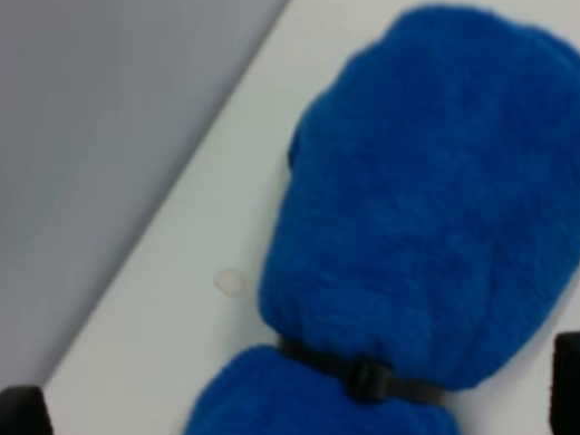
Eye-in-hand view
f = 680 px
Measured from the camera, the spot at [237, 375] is 148 millimeters away.
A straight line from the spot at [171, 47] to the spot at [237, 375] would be 99 millimeters long.
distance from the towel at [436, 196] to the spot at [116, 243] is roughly 122 millimeters
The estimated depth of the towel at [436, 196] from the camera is 133 millimeters.
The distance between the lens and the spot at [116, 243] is 219 millimeters.
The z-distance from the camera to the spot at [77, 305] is 219 millimeters.
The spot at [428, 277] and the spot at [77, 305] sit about 130 millimeters from each other.
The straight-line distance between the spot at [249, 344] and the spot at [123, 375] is 44 millimeters.
